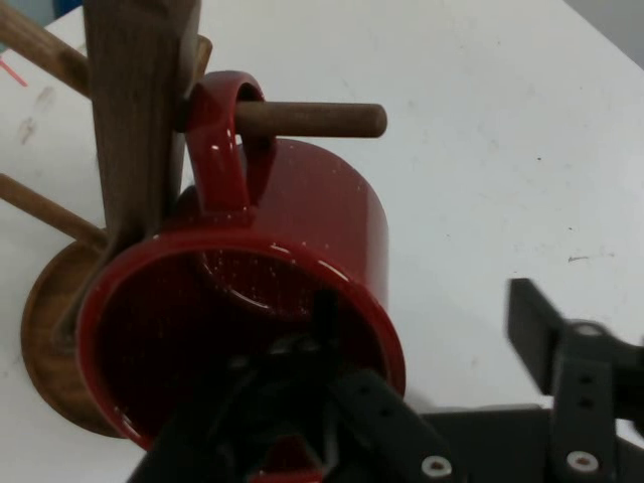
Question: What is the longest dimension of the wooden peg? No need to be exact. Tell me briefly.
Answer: Estimated 4 cm.

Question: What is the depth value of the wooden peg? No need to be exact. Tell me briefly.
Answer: Looks like 17 cm.

